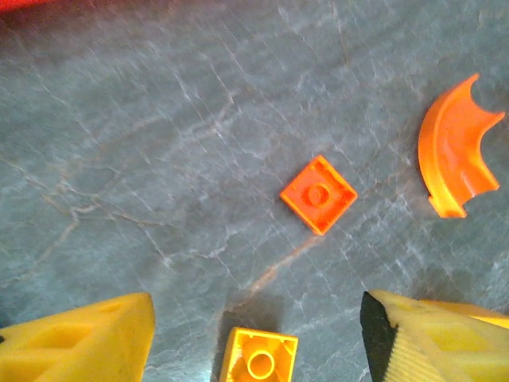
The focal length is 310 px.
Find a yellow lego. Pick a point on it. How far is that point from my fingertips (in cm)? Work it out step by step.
Where the fingertips would meet: at (254, 307), depth ≈ 9.4 cm
Yellow lego: at (257, 356), depth ≈ 15.6 cm
Forward = object depth − fingertip depth = 15.6 − 9.4 = 6.2 cm
Right of the fingertips ≈ 0.2 cm
Down from the fingertips ≈ 4.8 cm
Straight-line distance = √(forward² + right² + down²) = √(6.2² + 0.2² + 4.8²) = 7.8 cm
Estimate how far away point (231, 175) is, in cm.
17.9
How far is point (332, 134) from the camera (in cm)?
19.1
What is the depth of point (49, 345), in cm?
7.1
